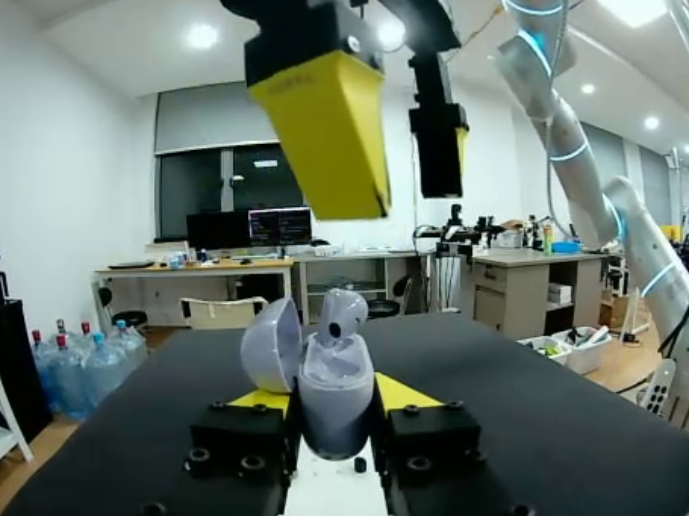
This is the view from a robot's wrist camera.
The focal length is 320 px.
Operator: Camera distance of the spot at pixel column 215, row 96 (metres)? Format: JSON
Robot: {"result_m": 2.704}
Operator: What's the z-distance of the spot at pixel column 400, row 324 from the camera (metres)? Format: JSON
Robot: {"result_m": 0.684}
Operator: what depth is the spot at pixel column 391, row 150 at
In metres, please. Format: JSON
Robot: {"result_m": 2.900}
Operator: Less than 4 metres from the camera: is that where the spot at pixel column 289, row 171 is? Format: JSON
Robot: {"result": true}
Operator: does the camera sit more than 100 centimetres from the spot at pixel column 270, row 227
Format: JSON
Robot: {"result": true}
